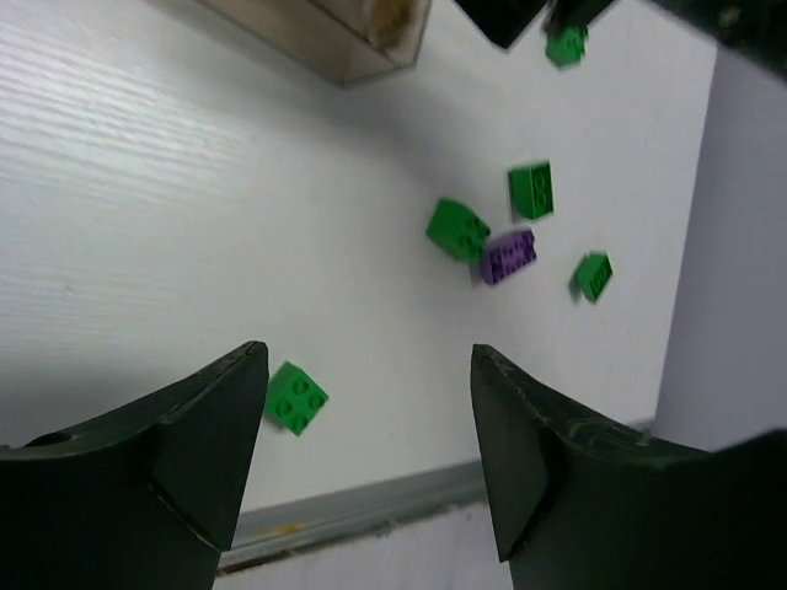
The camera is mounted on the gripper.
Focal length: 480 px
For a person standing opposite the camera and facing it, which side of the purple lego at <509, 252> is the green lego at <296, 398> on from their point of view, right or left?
Right.
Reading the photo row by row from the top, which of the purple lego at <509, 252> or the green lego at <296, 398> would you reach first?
The purple lego.
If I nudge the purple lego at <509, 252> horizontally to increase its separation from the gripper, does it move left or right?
Right.
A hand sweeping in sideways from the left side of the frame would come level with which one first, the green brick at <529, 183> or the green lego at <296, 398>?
The green lego.
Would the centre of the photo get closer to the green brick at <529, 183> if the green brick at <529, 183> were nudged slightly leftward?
Yes.
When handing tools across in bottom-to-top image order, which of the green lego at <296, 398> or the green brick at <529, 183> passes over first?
The green lego.
